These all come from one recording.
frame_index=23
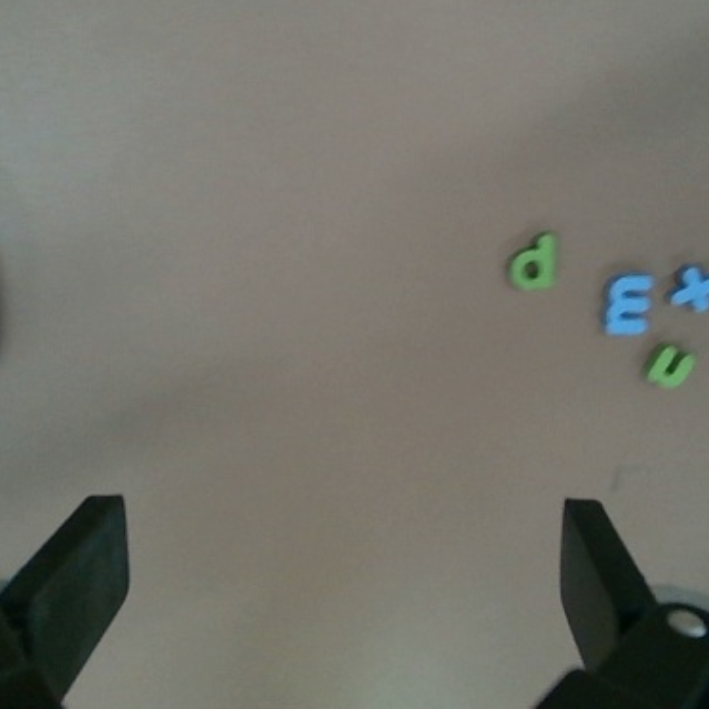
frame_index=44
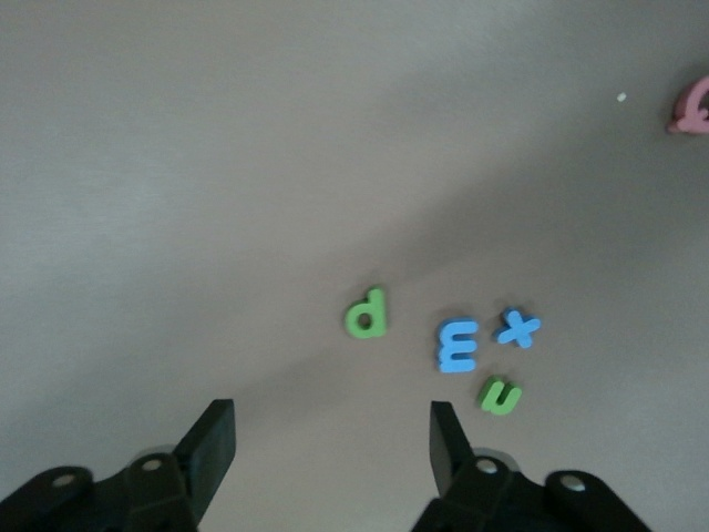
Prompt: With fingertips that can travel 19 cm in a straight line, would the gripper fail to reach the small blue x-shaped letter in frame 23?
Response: Yes.

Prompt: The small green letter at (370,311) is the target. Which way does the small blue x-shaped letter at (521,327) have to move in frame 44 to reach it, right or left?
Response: Left.

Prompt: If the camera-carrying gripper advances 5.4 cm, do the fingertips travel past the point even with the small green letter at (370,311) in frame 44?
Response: No.

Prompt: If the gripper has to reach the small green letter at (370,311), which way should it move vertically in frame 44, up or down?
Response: Up.

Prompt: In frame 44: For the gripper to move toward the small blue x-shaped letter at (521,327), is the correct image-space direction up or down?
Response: Up.

